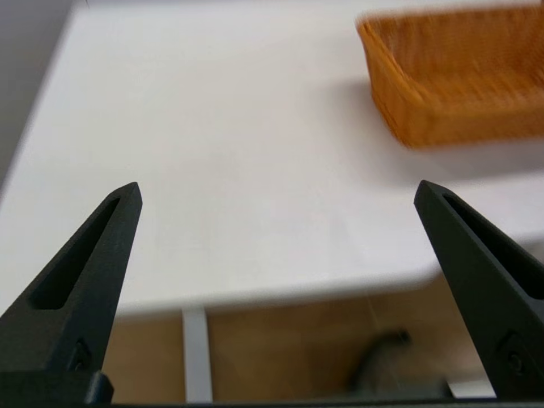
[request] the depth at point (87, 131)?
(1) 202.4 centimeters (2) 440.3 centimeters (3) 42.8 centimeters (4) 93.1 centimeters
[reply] 3
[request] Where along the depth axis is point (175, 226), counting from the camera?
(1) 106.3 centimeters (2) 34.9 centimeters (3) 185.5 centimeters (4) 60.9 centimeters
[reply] 2
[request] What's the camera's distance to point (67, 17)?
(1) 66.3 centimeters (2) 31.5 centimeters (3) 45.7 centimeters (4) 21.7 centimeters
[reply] 1
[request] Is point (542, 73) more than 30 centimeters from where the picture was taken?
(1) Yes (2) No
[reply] 1
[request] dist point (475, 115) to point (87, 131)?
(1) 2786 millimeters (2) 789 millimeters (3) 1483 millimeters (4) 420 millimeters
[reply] 4
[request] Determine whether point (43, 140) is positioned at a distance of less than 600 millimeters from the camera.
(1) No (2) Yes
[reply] 2
